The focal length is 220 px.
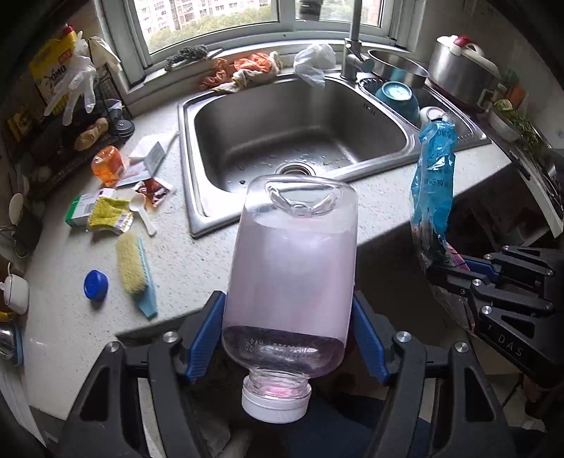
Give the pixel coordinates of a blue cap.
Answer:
[96, 284]

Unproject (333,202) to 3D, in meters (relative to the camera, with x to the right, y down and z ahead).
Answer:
(0.023, -0.017, 0.102)

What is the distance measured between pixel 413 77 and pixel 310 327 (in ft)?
2.36

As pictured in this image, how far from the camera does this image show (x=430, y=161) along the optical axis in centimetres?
13.5

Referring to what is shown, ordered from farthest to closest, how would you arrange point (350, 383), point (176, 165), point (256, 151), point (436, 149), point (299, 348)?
point (350, 383), point (256, 151), point (176, 165), point (436, 149), point (299, 348)

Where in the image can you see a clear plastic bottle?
(290, 267)

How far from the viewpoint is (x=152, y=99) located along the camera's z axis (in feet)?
1.35

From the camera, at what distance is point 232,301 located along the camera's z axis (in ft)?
0.31

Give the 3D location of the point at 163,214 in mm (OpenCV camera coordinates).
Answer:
(-178, -34, 270)

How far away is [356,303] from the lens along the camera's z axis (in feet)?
0.31

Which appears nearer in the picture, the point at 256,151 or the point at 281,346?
the point at 281,346

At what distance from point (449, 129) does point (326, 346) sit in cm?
17.6

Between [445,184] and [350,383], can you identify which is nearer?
[445,184]

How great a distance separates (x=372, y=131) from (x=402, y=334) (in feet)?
1.68

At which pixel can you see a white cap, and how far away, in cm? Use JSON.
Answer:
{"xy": [275, 404], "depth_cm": 7.5}

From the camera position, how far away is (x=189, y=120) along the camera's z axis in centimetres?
38.4

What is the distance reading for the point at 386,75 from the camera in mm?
466

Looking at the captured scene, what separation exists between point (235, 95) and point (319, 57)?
0.28 metres

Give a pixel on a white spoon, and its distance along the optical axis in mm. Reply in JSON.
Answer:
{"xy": [142, 211], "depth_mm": 268}

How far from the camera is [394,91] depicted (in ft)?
1.30

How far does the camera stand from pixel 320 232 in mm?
96

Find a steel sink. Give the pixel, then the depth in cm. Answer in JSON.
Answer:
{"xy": [300, 140], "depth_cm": 60.5}

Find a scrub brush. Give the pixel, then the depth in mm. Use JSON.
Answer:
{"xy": [135, 275], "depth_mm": 205}
